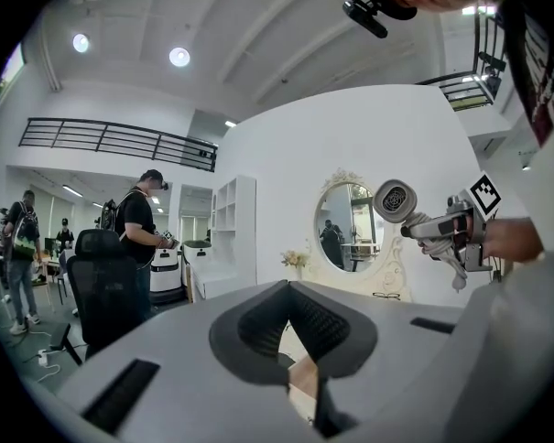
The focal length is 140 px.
[request] At what distance from the camera does the dryer @ (396, 200) appear?
[reply] 0.5 feet
[request] i need the depth for pixel (404, 189)
[reply] 0.5 feet
[request] what's the real distance pixel (235, 135) to pixel (300, 297)
[reply] 9.8 feet
[request] Who is nearer to the camera, pixel (300, 297) or pixel (222, 253)?
[reply] pixel (300, 297)
[request] How far does the camera sit from pixel (268, 244)?
[reply] 4.5 feet
[request] Pixel (277, 132) and pixel (235, 135): which of them is farther from the lens?
[reply] pixel (235, 135)
[request] How far into the scene is pixel (222, 165), counting from the camera?
[reply] 9.0 feet
